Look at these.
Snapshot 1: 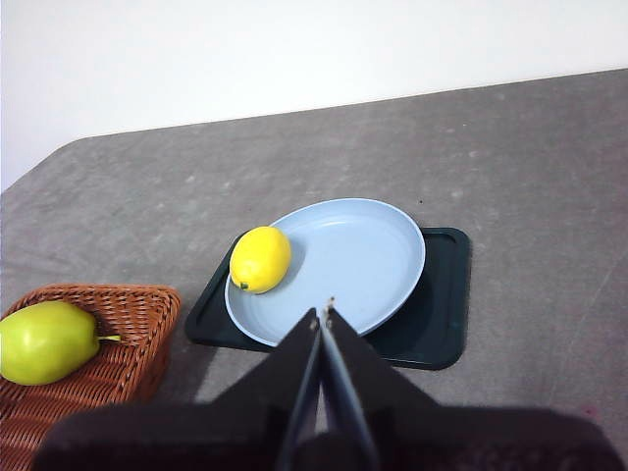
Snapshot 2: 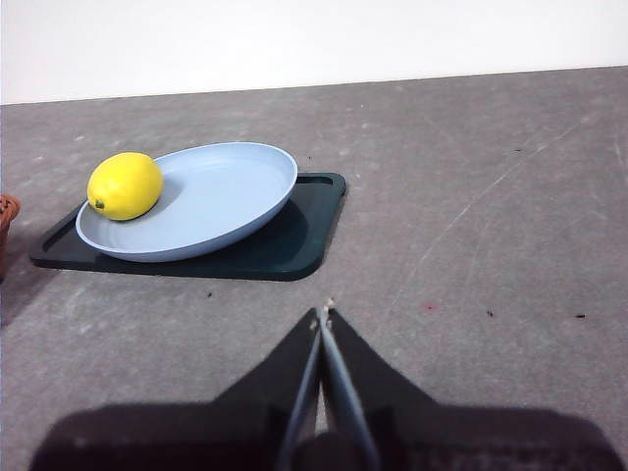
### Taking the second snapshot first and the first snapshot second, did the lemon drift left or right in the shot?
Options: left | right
right

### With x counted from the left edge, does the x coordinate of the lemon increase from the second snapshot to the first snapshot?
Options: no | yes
yes

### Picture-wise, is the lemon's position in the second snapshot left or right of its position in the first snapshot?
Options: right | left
left

